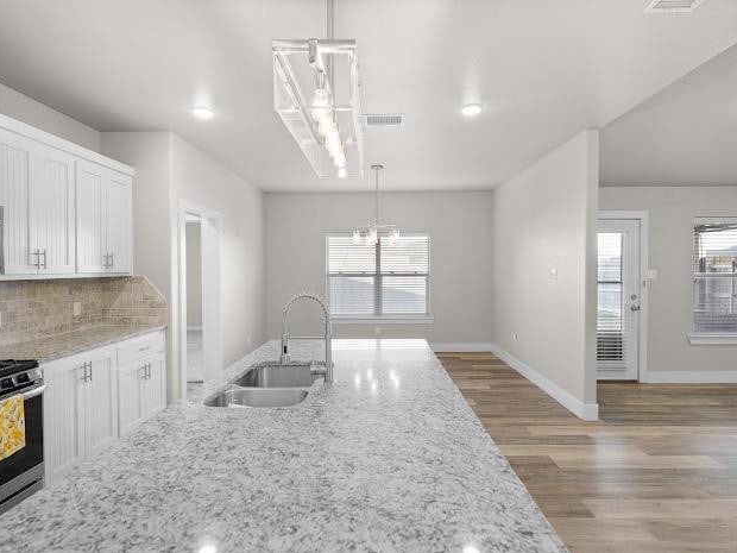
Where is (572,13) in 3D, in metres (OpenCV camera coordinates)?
(0.98, -1.26, 2.19)

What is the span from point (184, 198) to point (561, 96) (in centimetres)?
335

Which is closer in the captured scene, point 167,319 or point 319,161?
point 319,161

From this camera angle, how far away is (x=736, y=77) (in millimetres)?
3090

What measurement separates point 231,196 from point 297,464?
502cm

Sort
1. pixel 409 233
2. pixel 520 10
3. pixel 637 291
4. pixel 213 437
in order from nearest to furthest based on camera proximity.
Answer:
pixel 213 437 < pixel 520 10 < pixel 637 291 < pixel 409 233

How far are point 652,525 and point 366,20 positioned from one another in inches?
122

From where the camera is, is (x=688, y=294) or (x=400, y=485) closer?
(x=400, y=485)

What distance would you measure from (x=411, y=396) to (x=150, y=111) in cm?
306

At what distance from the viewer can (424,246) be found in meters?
7.52

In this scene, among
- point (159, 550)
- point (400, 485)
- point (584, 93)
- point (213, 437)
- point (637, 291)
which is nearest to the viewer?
point (159, 550)

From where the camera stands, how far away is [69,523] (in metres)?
0.91

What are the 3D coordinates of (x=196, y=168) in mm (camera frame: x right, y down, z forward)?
(-1745, -1099, 4626)

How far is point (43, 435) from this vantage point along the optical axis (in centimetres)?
249

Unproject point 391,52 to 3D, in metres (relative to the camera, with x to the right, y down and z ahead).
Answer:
(0.13, -1.28, 2.61)

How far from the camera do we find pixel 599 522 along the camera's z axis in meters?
2.56

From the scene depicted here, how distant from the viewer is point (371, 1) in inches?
82.3

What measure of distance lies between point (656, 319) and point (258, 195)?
5780mm

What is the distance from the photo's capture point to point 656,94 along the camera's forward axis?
3.37 m

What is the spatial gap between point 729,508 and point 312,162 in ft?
10.4

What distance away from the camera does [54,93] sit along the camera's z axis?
318 centimetres

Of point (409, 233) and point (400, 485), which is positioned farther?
point (409, 233)

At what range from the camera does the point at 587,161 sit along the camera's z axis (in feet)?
13.5
